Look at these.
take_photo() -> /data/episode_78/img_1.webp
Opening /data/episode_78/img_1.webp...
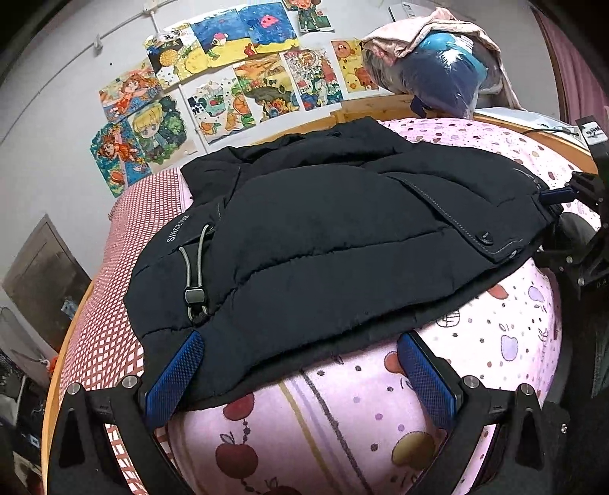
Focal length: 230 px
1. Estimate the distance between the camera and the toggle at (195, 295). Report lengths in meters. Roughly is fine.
0.12
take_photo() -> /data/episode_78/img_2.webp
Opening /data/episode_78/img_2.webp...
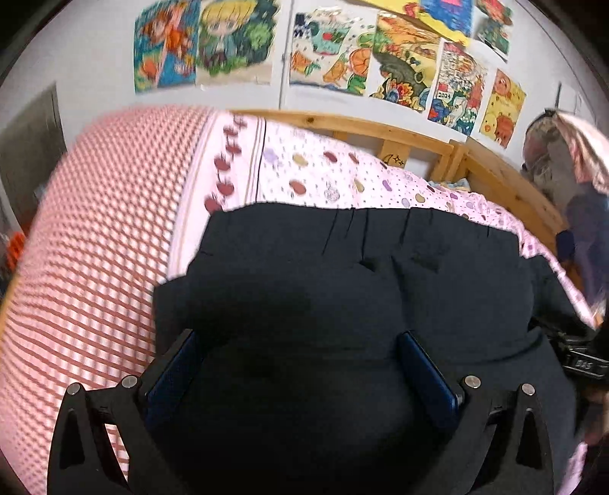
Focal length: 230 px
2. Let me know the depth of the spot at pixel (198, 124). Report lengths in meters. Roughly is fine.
0.20
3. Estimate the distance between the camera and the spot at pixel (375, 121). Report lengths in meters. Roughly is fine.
0.70
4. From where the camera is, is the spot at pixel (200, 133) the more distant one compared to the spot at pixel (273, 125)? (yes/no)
no
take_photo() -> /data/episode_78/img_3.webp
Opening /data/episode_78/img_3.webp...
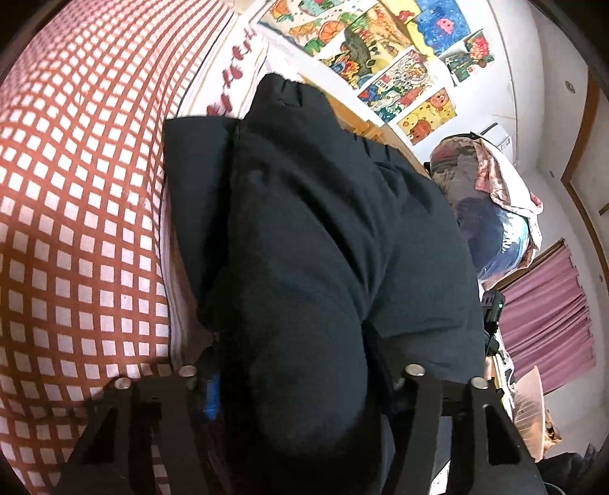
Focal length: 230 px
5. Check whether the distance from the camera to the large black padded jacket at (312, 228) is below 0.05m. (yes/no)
no
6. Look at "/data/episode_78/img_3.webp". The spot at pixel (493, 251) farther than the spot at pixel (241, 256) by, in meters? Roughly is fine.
0.44
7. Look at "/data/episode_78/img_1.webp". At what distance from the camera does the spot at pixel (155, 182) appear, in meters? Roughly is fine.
0.46
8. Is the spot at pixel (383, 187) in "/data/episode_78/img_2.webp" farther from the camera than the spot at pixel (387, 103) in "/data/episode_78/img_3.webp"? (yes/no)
no
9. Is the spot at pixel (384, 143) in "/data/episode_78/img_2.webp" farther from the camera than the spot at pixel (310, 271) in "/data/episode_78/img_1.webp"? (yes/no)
yes
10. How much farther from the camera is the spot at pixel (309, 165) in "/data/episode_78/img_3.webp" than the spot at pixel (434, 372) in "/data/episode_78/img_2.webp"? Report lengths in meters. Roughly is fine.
0.03
